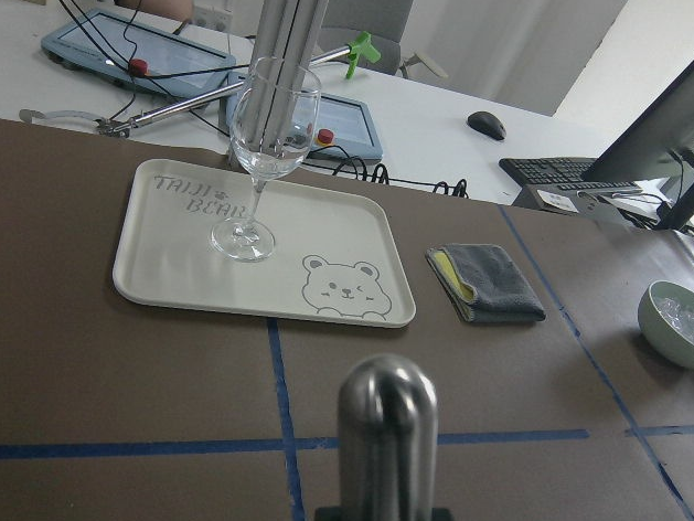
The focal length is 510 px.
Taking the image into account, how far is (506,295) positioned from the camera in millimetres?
622

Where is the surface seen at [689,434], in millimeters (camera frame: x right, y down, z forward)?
(391, 199, 581)

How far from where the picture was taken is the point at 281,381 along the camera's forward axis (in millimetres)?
451

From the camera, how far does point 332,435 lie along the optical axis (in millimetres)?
430

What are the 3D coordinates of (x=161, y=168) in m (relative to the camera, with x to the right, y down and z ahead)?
(-0.218, -0.108, 0.604)

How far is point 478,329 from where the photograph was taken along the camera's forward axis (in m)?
0.590

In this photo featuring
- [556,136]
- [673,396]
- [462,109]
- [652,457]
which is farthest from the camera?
[556,136]

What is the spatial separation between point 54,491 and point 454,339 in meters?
0.392

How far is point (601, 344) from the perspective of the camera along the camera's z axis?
2.126 ft

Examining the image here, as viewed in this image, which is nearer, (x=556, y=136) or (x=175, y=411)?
(x=175, y=411)

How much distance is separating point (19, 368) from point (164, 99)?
2.161 ft

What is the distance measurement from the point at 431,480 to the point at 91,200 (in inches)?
20.10

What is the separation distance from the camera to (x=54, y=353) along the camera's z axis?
0.400 metres

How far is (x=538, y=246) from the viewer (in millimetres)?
776

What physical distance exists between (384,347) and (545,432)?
181mm

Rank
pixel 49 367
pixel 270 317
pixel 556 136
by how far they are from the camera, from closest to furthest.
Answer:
pixel 49 367
pixel 270 317
pixel 556 136

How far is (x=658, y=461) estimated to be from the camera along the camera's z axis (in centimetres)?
53.3

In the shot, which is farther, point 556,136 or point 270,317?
point 556,136

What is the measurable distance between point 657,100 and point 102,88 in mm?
936

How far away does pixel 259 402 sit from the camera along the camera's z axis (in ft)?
1.410

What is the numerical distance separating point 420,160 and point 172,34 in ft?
1.908

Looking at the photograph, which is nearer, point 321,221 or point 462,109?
point 321,221

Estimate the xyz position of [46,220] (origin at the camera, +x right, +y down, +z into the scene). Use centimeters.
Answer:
(-28.9, -3.9, 49.5)
